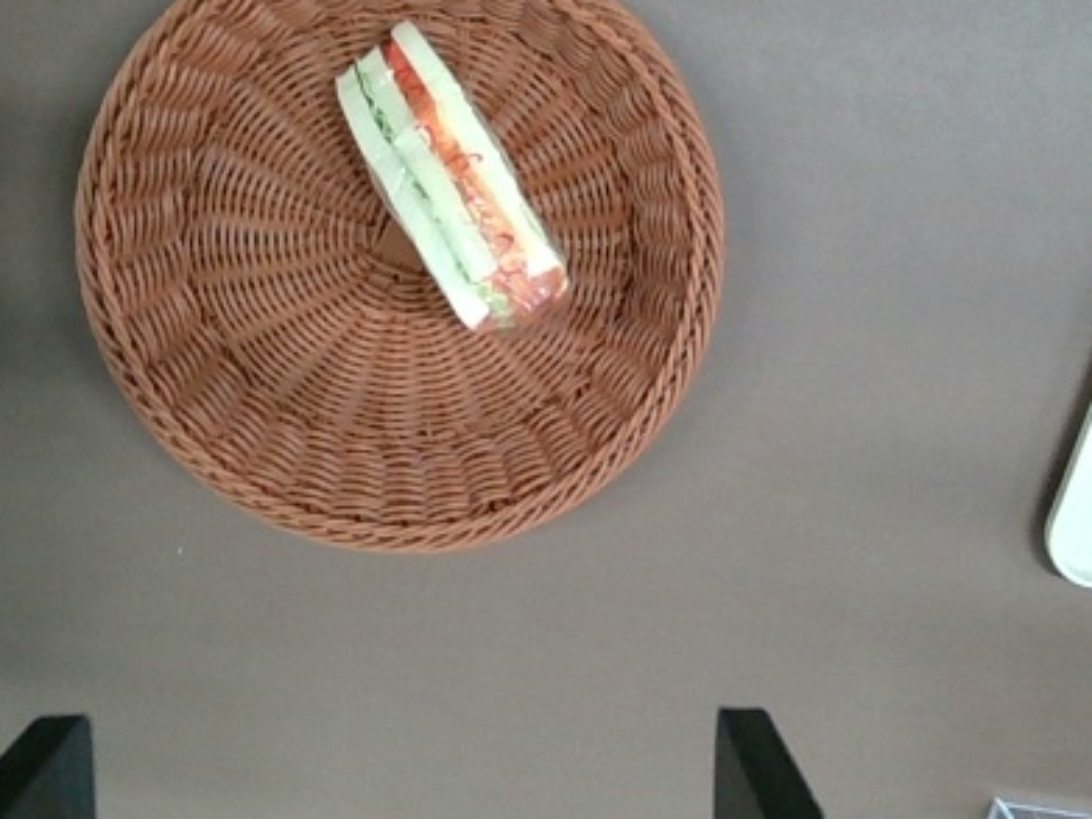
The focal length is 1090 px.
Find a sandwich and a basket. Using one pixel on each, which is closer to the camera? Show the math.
Sandwich: at (453, 180), depth ≈ 44.4 cm
Basket: at (241, 325), depth ≈ 54.0 cm
Comparison: 44.4 < 54.0
Closer to the camera: sandwich
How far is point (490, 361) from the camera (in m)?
0.552
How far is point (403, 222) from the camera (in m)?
0.443
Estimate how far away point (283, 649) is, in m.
0.592
